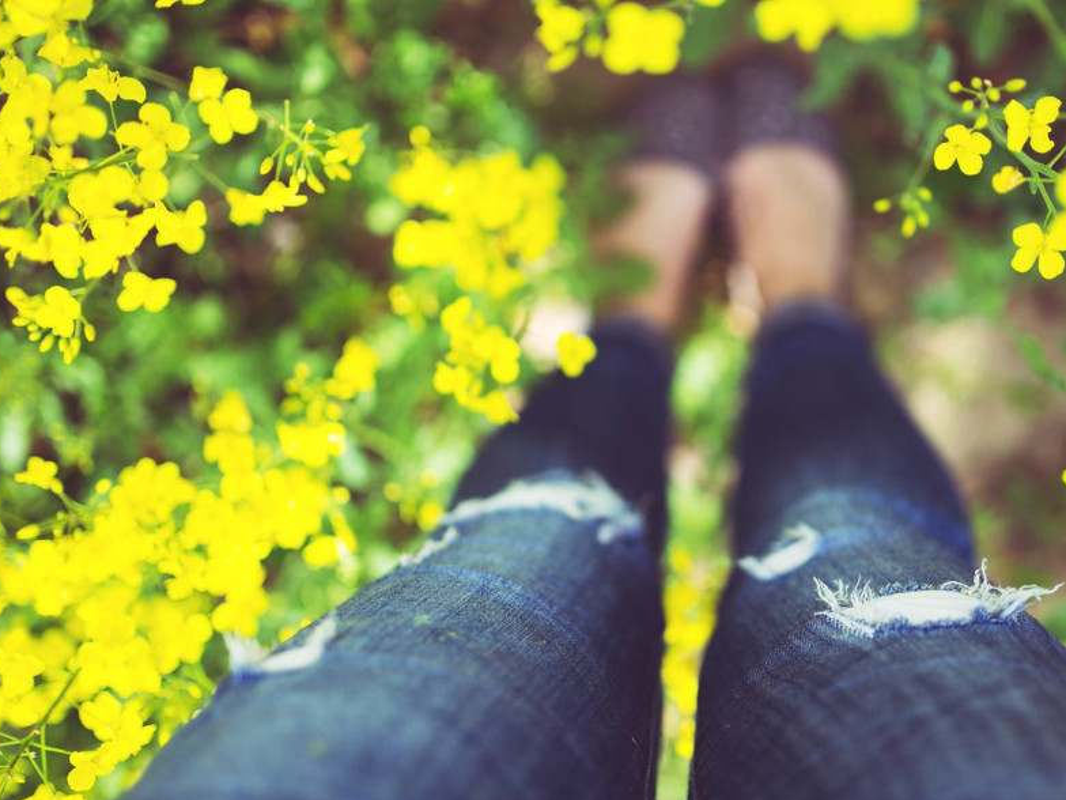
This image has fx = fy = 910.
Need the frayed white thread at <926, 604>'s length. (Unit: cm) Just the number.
9.8
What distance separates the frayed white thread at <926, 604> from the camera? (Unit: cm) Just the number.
36.2
